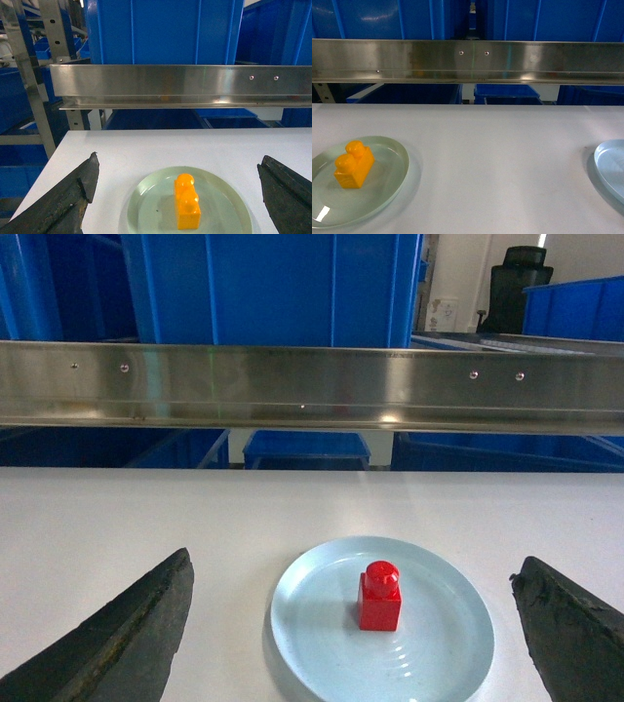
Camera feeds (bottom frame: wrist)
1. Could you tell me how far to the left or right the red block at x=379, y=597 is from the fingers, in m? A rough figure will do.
Seen from the wrist camera, the red block at x=379, y=597 is offset from the fingertips by 0.04 m right.
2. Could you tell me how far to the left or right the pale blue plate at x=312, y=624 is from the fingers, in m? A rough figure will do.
Seen from the wrist camera, the pale blue plate at x=312, y=624 is offset from the fingertips by 0.02 m left.
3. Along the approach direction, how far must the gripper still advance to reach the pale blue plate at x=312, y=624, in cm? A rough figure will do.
In the pointing direction, the distance still to close between the jaws and the pale blue plate at x=312, y=624 is 14 cm.
